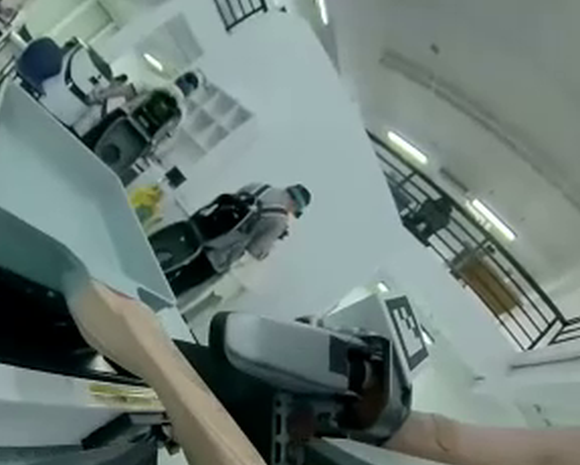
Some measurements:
- Estimate the true distance between point x=399, y=89 and point x=140, y=178. Report lengths in m. Roughly is fine. Tell me briefly.
- About 6.3 m apart.
- what depth is point x=259, y=61 at
Report lengths in m. Roughly is fine. Tell me briefly.
- Roughly 3.9 m.
- distance camera point x=459, y=362
Report lengths in m. Roughly is fine. Tell me briefly.
- Approximately 4.4 m.
- Judging by depth only, is point x=287, y=318 nearer to the viewer than point x=273, y=43?
- Yes.
